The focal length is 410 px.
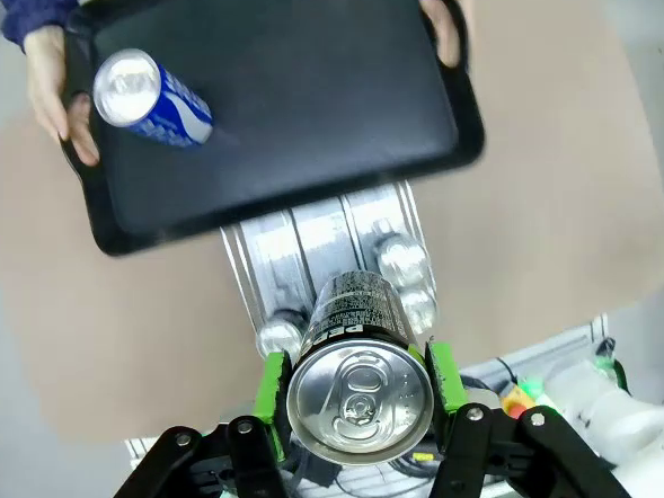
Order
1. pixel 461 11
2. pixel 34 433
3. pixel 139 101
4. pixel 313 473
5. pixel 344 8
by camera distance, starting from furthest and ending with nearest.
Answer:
pixel 34 433, pixel 313 473, pixel 344 8, pixel 461 11, pixel 139 101

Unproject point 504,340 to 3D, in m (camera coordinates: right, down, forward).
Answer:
(0.256, 0.135, 0.561)

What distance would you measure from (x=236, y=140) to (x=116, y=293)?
1.123 feet

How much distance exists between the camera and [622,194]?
542 millimetres

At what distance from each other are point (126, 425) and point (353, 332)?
63.1 centimetres

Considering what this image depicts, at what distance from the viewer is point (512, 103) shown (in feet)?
1.75

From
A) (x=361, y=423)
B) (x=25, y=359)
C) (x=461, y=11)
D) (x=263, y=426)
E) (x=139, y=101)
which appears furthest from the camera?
(x=25, y=359)

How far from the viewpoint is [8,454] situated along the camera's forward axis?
1.38m

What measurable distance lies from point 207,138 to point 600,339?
80.2cm

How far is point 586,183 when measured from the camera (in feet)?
1.78

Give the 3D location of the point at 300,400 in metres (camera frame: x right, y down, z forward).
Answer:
(-0.010, 0.049, 0.126)

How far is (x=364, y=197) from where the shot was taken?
54.1 cm

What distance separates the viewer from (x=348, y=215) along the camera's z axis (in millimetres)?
542

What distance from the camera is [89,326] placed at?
22.40 inches

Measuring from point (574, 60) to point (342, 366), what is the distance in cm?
65.3

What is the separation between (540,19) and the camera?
0.52m

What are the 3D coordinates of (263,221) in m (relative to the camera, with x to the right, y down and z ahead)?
(-0.092, -0.037, 0.544)

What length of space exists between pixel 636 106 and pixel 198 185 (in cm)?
69.2

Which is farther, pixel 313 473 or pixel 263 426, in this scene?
pixel 313 473

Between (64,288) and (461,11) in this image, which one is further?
(64,288)

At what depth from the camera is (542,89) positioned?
531 mm

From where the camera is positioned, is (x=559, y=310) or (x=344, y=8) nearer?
(x=344, y=8)

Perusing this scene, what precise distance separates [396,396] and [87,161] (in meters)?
0.41
